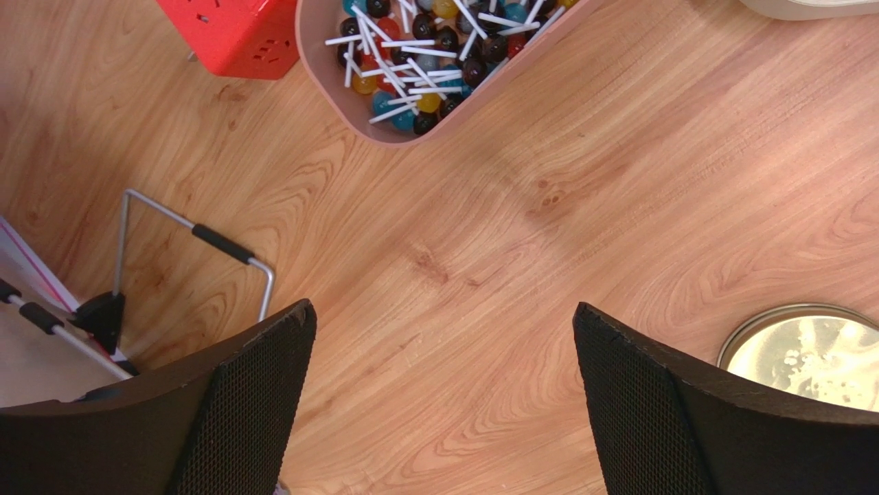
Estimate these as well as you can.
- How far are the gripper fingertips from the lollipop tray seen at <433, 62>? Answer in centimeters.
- 15.2 centimeters
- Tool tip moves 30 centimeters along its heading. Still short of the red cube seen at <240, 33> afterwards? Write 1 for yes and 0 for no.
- 0
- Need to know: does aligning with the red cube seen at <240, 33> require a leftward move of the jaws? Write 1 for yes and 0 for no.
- 1
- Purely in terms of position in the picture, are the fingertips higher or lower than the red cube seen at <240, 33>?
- lower
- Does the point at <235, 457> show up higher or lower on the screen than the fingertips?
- lower
